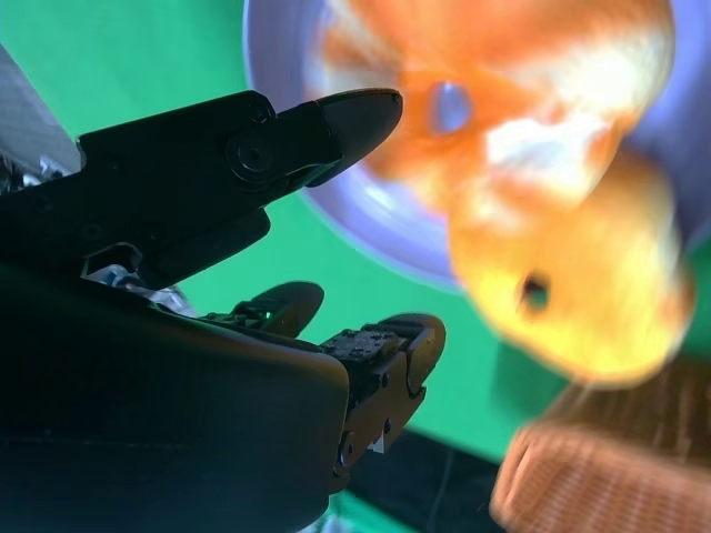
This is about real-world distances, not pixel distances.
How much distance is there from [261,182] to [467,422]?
1.266 ft

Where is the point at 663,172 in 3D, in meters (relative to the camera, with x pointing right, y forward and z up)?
(0.119, 0.168, 0.037)

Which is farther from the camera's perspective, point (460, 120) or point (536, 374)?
point (536, 374)

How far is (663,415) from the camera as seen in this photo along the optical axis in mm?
225

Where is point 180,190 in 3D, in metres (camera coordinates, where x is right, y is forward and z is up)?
(-0.030, 0.072, 0.013)

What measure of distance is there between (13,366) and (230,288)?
1.285 feet

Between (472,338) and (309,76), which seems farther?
(472,338)

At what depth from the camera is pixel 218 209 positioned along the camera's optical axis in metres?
0.076

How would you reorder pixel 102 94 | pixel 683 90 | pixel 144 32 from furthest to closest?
pixel 102 94 → pixel 144 32 → pixel 683 90

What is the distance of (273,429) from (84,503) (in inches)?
1.01

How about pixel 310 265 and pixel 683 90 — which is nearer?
pixel 683 90

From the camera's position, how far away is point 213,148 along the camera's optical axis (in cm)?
7.6

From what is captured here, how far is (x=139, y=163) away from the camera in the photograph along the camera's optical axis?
2.71 inches

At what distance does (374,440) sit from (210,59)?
0.729 ft

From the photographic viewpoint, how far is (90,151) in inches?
2.56

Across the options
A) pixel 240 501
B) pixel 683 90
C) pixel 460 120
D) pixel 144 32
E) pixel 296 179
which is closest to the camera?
pixel 240 501

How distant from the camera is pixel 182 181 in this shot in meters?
0.072

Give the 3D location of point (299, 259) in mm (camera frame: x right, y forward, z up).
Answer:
(-48, 334, 5)

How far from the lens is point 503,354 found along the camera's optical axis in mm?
309

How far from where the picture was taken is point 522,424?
36.7 centimetres

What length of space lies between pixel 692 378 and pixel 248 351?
279 millimetres

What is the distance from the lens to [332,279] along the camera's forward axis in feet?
1.092
